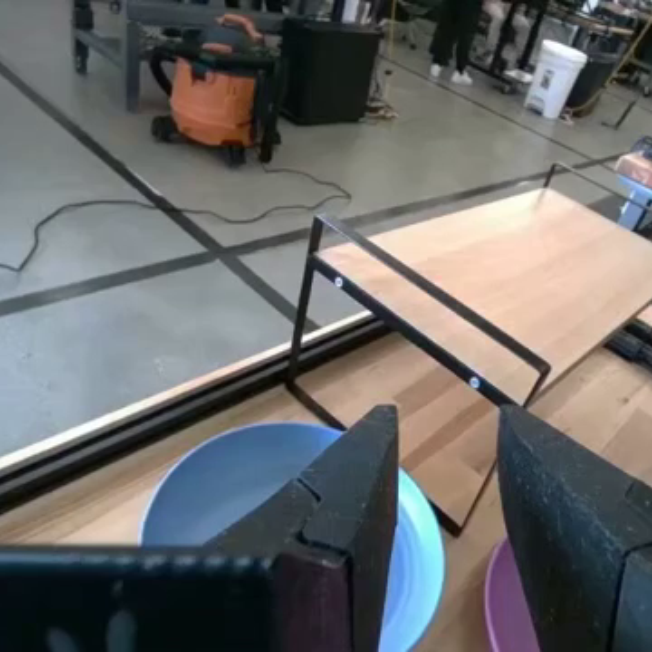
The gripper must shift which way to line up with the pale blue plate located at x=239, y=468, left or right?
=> I'd say left.
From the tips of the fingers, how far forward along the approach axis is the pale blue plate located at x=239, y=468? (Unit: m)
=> 0.274 m along the approach axis.
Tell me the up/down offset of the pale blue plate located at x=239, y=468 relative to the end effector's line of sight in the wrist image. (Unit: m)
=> 0.187 m down.
